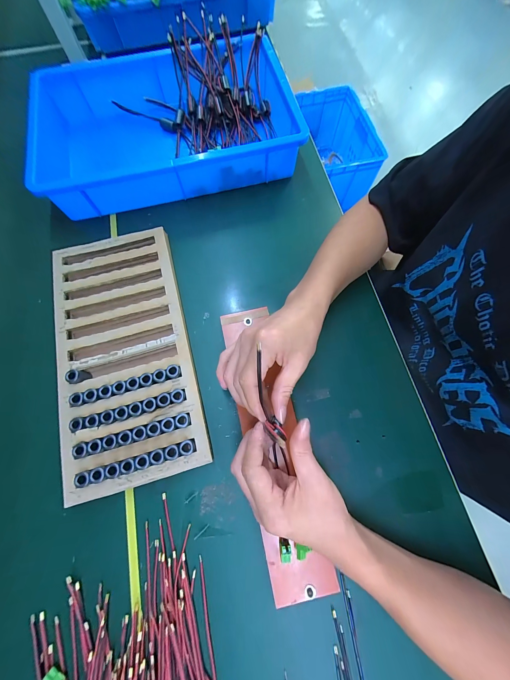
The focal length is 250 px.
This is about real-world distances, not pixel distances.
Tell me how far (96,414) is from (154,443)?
0.266ft

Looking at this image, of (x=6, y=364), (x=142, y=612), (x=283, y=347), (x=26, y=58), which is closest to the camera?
(x=283, y=347)

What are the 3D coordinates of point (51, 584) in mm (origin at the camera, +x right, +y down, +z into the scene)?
(-230, 277, 285)

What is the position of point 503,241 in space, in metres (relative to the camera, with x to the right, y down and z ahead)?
(0.210, -0.083, 0.213)

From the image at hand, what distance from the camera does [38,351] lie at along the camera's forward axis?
1.214 feet

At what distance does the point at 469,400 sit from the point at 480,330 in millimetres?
71

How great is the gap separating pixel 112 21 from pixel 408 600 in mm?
949

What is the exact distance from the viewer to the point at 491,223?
22.3 centimetres

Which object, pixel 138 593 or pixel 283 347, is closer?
pixel 283 347

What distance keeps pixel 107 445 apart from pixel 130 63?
0.598m

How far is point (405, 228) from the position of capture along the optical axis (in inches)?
12.56

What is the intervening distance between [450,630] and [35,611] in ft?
1.369

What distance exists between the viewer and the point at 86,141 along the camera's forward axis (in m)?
0.481

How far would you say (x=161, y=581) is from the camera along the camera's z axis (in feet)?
0.919

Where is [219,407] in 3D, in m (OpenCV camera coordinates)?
(-0.048, 0.093, 0.344)

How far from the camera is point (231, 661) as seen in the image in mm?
263

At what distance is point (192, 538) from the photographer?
0.971 ft

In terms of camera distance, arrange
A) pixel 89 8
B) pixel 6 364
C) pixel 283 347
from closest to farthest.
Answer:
pixel 283 347 → pixel 6 364 → pixel 89 8

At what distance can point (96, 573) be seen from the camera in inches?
11.30

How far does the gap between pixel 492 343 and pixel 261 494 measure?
245 mm

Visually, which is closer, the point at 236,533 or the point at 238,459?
the point at 238,459

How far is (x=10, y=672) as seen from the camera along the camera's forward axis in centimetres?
26.1

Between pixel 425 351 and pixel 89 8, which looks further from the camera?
pixel 89 8
